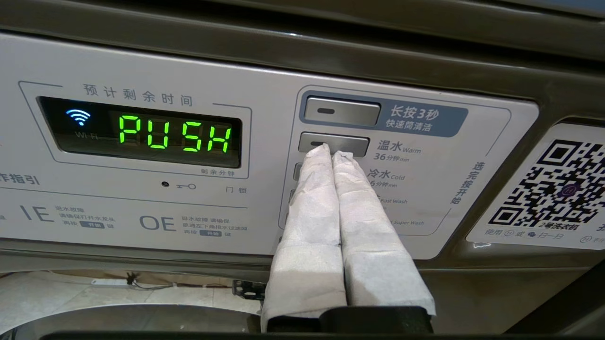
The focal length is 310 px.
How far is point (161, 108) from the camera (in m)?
0.111
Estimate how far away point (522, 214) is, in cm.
17.0
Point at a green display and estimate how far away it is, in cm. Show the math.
Location: (175, 133)
Edge pixels: (48, 123), (240, 145)
Size in pixels = √((240 - 48)² + (145 - 123)²) = 193 px
True size ≈ 7.1 cm
Distance = focal length × true size / size in pixels = 310 × 7.1 / 193 = 11.4 cm
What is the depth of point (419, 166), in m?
0.131
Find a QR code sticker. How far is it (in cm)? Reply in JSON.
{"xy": [557, 186], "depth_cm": 15.6}
